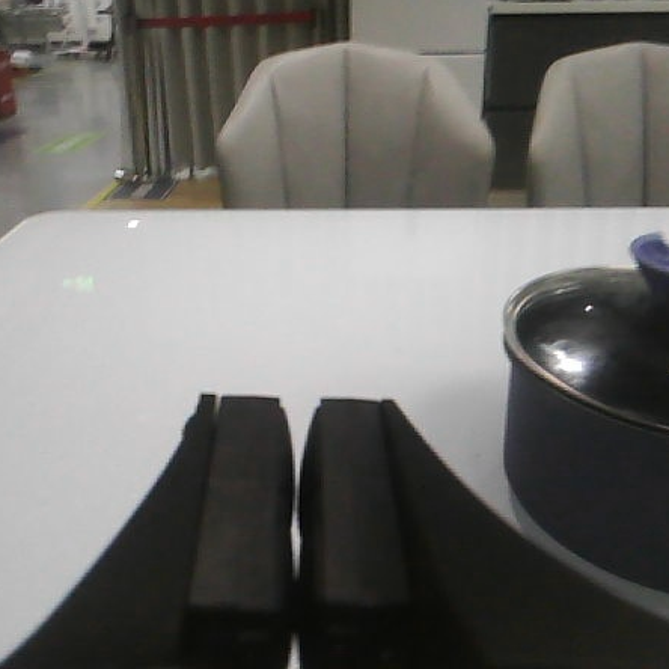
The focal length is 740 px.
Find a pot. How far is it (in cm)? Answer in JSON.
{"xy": [647, 419], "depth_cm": 30.8}
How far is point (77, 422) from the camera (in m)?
0.475
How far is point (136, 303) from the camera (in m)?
0.651
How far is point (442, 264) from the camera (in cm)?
74.0
